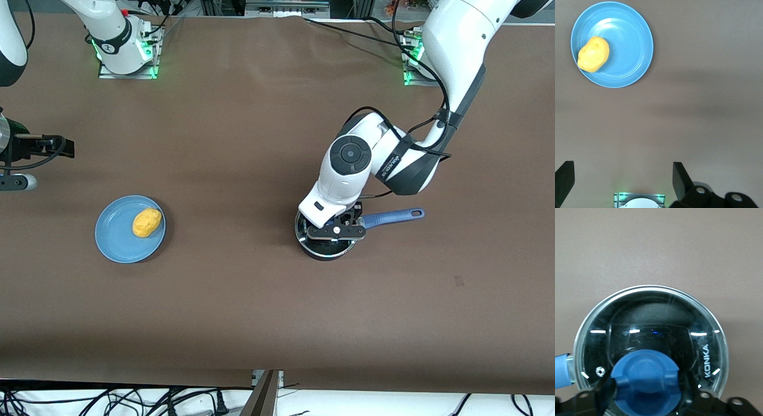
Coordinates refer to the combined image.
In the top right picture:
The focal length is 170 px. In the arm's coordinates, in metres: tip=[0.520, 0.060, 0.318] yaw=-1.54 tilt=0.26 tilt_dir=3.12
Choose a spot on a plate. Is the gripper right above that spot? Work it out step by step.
Plate: at (631, 43)
Going straight down, the gripper lands at: (632, 83)
Error right in the picture ≈ -0.002 m
Error up in the picture ≈ 0.103 m
Picture right, in the arm's axes = (cos(yaw), sin(yaw)) = (cos(-1.54), sin(-1.54)) = (0.031, -1.000)
Picture up, in the arm's axes = (-sin(yaw), cos(yaw)) = (1.000, 0.031)
Move = error right * picture right + error up * picture up = -0.002 * (0.031, -1.000) + 0.103 * (1.000, 0.031) = (0.103, 0.005) m
New position = tip + move = (0.520, 0.060) + (0.103, 0.005) = (0.623, 0.065) m
Length of the move = sqrt(0.103^2 + 0.005^2) = 0.103 m
Lined up (within 0.02 m)? 0.103 >= 0.02, so no
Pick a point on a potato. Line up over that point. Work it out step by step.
Potato: at (593, 54)
Going straight down, the gripper lands at: (632, 83)
Error right in the picture ≈ -0.088 m
Error up in the picture ≈ 0.083 m
Picture right, in the arm's axes = (cos(yaw), sin(yaw)) = (cos(-1.54), sin(-1.54)) = (0.031, -1.000)
Picture up, in the arm's axes = (-sin(yaw), cos(yaw)) = (1.000, 0.031)
Move = error right * picture right + error up * picture up = -0.088 * (0.031, -1.000) + 0.083 * (1.000, 0.031) = (0.080, 0.091) m
New position = tip + move = (0.520, 0.060) + (0.080, 0.091) = (0.600, 0.151) m
Length of the move = sqrt(0.080^2 + 0.091^2) = 0.121 m
Lined up before the move (within 0.02 m)? 0.121 >= 0.02, so no
